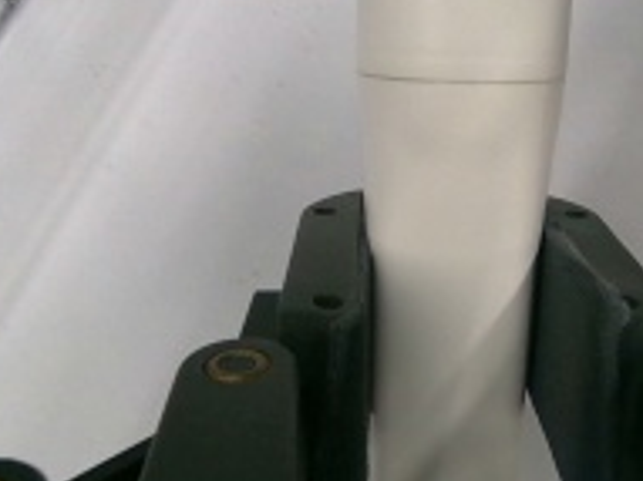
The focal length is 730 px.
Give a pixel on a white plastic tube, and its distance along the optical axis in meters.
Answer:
[456,99], 0.076 meters

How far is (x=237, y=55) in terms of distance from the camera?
0.181 meters

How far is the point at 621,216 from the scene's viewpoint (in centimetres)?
15.9

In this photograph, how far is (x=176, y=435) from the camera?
63 mm

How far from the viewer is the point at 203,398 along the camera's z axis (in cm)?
6.8

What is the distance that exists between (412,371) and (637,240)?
0.089 metres

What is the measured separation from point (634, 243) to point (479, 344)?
0.086 m

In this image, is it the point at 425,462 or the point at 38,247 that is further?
the point at 38,247

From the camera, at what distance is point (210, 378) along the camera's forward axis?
71mm

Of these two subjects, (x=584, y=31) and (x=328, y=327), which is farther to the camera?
(x=584, y=31)

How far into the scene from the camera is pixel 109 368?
0.175 meters

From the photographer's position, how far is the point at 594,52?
0.166 meters

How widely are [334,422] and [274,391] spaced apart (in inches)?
0.51

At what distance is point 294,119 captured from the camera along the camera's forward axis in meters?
0.176

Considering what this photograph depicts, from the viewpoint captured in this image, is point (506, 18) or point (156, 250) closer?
point (506, 18)

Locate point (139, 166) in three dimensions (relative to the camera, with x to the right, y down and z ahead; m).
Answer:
(-0.043, -0.018, 0.181)

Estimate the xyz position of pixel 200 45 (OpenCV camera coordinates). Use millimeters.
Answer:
(-29, -48, 183)
